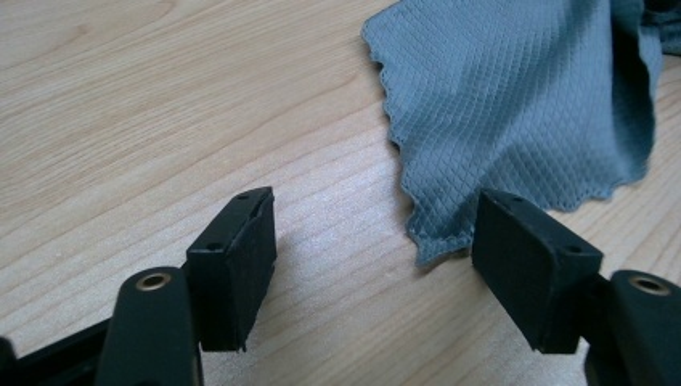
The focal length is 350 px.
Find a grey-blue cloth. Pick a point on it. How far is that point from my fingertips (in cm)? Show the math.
Where the fingertips would meet: at (370, 216), depth ~ 11.4 cm
Grey-blue cloth: at (514, 113), depth ~ 10.5 cm
Ahead = object depth - fingertip depth = 10.5 - 11.4 = -0.9 cm
Right of the fingertips ~ 4.3 cm
Down from the fingertips ~ -3.2 cm
Distance = sqrt(ahead**2 + right**2 + down**2) = sqrt((-0.9)**2 + 4.3**2 + (-3.2)**2) = 5.4 cm
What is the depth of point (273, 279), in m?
0.103
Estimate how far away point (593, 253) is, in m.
0.062
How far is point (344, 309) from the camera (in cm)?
9.9
